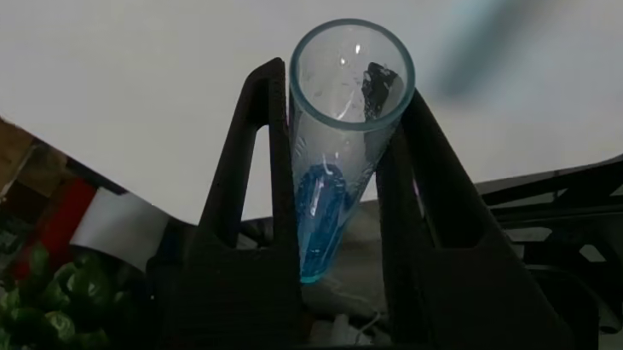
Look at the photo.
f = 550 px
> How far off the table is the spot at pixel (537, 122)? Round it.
0 centimetres.
